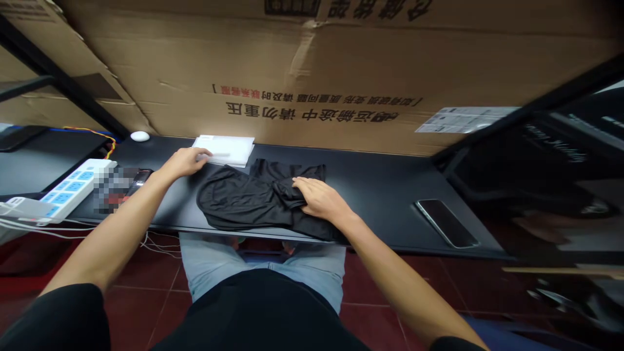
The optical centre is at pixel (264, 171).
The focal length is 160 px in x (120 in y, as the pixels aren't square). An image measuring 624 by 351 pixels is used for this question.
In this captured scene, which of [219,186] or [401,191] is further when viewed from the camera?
[401,191]

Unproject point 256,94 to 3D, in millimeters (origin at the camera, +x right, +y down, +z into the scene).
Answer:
(-19, -247, 378)

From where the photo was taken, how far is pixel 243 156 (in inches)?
19.40

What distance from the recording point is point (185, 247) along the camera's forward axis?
486mm

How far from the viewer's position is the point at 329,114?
0.42 meters

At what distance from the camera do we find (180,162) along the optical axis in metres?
0.37

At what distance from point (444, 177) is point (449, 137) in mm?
183

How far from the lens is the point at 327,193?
349 millimetres

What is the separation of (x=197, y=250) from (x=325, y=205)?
0.41 m

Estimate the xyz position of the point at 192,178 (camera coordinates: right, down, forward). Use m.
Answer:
(-0.227, 0.027, 0.489)

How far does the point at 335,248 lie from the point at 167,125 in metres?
0.76

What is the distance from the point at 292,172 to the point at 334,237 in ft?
0.79

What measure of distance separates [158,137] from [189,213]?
0.41 metres

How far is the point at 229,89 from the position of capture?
0.38 meters

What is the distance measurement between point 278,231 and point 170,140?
1.857 ft

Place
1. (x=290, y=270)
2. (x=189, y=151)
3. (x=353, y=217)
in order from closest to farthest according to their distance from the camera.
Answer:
(x=353, y=217), (x=189, y=151), (x=290, y=270)

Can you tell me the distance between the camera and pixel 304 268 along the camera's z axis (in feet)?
1.47

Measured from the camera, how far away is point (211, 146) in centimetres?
51.3

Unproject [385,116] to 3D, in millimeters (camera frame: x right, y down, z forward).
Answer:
(337, -205, 434)

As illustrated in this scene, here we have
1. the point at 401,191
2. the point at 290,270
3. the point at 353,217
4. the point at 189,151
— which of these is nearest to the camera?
the point at 353,217

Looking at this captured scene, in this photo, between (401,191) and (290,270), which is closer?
(290,270)

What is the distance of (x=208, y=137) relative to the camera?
1.771 ft
